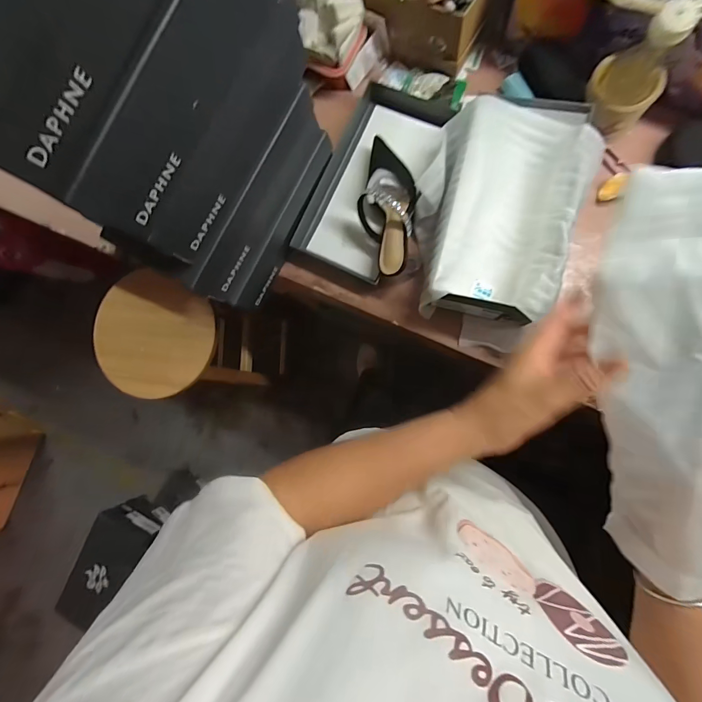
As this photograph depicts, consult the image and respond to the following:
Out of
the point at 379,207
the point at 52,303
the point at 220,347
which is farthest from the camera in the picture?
the point at 52,303

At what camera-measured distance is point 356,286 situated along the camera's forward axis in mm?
637

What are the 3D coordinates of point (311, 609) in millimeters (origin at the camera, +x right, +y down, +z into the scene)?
(-21, 136, 195)

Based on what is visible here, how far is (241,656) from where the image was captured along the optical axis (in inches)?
6.78

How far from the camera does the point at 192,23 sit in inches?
12.06

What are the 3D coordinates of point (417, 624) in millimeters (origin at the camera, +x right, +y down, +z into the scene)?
(35, 144, 195)

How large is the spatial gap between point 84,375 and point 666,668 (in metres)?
1.873

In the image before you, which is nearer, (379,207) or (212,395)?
(379,207)

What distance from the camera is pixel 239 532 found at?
0.256 m

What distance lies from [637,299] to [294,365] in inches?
40.58

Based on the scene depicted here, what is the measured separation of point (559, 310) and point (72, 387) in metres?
1.821

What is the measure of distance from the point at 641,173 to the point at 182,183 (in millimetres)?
402

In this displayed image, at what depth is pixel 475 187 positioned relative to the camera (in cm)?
50.9

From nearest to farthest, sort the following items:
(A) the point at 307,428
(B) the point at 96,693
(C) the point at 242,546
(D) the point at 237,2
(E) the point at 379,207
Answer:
1. (B) the point at 96,693
2. (C) the point at 242,546
3. (D) the point at 237,2
4. (E) the point at 379,207
5. (A) the point at 307,428

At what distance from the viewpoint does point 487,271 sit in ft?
1.866

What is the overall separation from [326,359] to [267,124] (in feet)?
2.534

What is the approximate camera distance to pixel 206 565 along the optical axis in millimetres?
226

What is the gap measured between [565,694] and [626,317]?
246 mm

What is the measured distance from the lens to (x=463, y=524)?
284 millimetres

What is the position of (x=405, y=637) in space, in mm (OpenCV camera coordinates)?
(28, 146, 189)

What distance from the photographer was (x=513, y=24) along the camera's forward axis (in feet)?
1.798

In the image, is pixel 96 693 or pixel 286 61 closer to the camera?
pixel 96 693

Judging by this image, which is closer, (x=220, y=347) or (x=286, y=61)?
(x=286, y=61)
